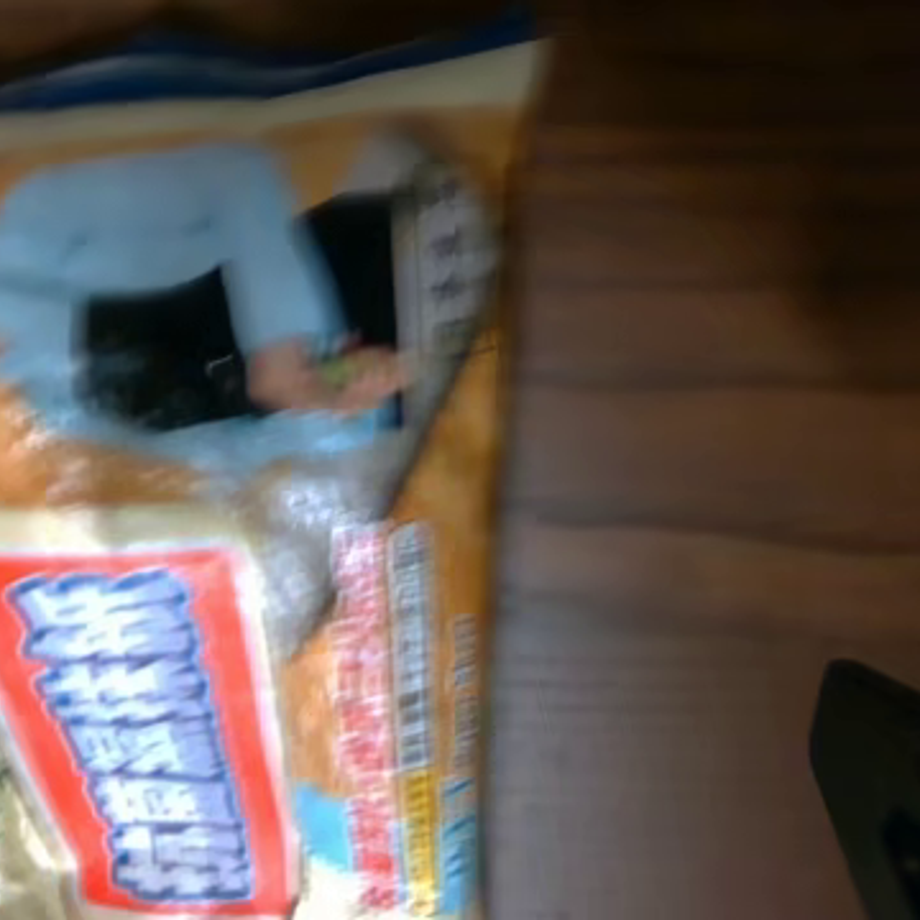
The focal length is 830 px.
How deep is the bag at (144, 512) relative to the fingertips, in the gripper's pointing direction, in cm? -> The bag at (144, 512): 3.0 cm.
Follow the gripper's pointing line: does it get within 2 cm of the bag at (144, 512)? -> No
